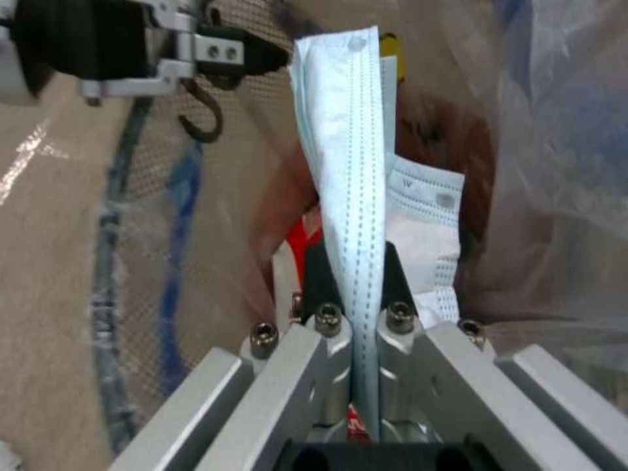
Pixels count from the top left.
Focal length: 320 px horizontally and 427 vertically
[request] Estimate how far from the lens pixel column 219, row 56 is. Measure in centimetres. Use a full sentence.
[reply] Pixel column 219, row 56 has a depth from the camera of 17.7 centimetres.
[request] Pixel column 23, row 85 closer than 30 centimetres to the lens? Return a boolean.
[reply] True
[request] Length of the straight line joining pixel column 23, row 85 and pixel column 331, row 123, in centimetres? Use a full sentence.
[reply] The real-world distance between pixel column 23, row 85 and pixel column 331, row 123 is approximately 13.8 centimetres.
